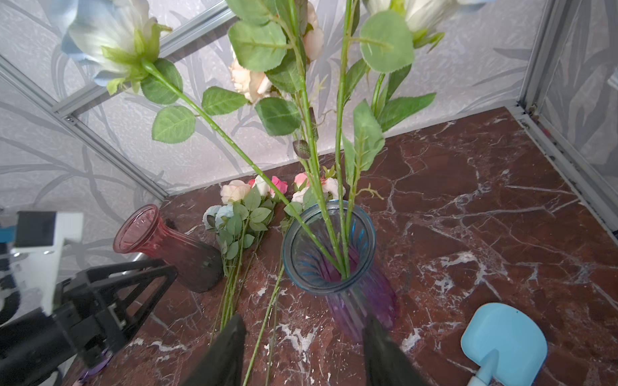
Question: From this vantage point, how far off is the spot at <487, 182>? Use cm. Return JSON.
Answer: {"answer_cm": 44.4}

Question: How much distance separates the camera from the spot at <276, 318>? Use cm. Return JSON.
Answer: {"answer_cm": 43.3}

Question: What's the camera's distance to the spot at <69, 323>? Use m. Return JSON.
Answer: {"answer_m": 0.190}

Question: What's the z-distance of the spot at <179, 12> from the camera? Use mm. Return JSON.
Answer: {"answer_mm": 481}

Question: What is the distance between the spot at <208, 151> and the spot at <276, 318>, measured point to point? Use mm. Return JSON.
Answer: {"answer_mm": 560}

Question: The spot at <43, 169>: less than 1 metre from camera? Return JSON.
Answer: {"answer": true}

